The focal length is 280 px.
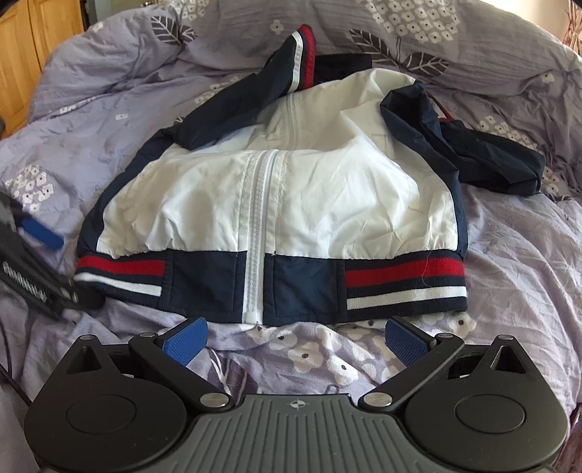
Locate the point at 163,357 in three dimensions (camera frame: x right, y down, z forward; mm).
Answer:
(-39, 36, 72)

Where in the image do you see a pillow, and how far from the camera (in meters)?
(422, 37), 0.369 meters

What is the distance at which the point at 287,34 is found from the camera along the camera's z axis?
46.4 centimetres

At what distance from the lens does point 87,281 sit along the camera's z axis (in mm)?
184

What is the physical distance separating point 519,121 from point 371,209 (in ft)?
1.496

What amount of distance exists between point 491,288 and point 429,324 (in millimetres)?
66

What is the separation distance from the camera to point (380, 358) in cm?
17.7

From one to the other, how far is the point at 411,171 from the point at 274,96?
0.204 m

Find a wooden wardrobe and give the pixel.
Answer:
[28, 52]

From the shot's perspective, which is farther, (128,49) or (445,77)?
(128,49)

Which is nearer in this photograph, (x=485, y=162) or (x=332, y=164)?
(x=332, y=164)

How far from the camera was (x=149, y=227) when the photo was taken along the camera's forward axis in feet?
0.665

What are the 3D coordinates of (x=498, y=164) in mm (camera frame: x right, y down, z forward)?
(246, -91, 258)

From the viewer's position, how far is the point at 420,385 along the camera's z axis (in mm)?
58

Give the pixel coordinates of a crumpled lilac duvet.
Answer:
(515, 279)

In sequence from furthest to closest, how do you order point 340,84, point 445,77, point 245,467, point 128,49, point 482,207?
1. point 128,49
2. point 445,77
3. point 340,84
4. point 482,207
5. point 245,467

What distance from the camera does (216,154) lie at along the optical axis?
0.784ft

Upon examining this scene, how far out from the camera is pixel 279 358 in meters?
0.174

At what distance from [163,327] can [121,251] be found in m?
0.087

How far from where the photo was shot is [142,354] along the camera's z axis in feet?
0.235
